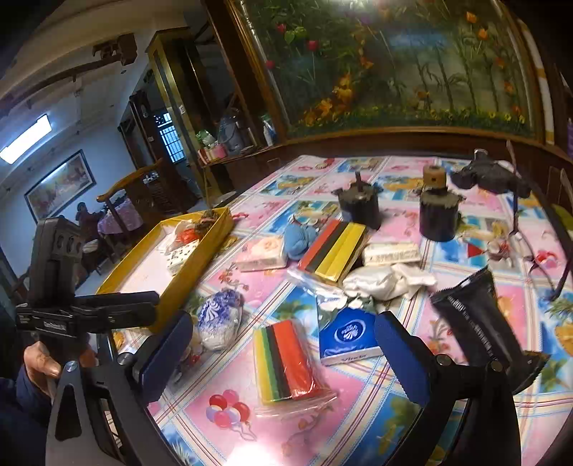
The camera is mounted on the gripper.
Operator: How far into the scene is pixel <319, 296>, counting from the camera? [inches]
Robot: 8.3
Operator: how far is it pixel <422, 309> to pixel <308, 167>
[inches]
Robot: 23.2
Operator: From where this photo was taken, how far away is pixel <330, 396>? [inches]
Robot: 5.9
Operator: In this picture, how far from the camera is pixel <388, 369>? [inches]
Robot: 5.9
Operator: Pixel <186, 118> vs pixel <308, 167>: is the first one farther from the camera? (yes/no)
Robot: Yes
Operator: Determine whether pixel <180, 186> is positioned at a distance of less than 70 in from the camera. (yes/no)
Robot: No
